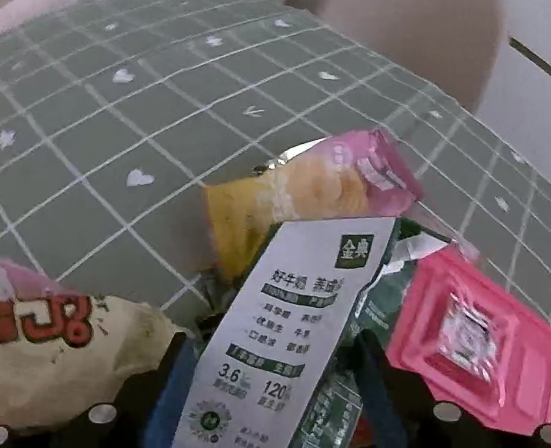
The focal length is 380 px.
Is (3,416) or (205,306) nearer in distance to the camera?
(3,416)

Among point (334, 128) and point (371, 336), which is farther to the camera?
point (334, 128)

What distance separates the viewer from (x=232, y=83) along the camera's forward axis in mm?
274

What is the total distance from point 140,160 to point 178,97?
68mm

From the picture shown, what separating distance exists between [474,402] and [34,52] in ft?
1.31

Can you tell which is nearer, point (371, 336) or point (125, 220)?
point (371, 336)

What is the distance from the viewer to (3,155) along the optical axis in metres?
0.19

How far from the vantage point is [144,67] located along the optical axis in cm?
26.9

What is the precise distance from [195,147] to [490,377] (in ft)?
0.66

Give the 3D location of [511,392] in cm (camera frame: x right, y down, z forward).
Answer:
(10.4, 7.1, 12.9)

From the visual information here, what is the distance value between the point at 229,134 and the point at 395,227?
14.5 cm

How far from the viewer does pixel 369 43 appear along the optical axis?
72.7 centimetres

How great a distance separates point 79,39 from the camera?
0.28 m

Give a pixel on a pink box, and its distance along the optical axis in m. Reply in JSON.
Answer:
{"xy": [488, 344], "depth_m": 0.141}

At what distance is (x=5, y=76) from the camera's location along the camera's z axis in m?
0.24

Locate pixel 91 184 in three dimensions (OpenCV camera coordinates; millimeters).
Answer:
(-102, -23, 192)

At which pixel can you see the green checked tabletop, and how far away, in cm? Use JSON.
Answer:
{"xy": [90, 106], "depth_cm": 23.0}

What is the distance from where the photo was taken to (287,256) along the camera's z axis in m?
0.13

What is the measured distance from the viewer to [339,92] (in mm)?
301
